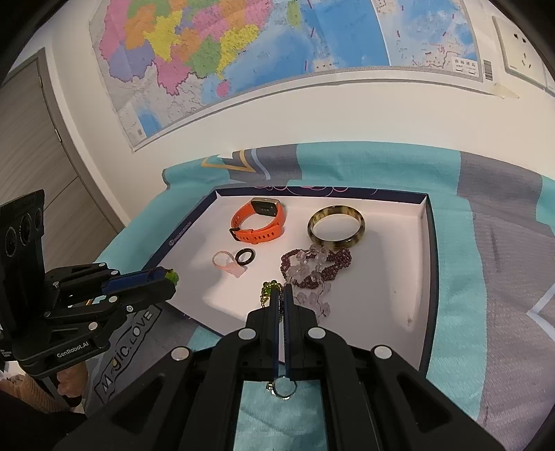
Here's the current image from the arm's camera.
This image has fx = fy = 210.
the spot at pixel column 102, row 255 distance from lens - 37 centimeters
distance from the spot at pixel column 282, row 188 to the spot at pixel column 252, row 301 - 15 centimeters
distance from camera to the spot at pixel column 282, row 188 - 26 centimeters
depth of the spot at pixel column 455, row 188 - 22 centimeters
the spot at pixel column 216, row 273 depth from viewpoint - 23 centimeters
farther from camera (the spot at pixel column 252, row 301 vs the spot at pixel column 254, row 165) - the spot at pixel column 254, row 165
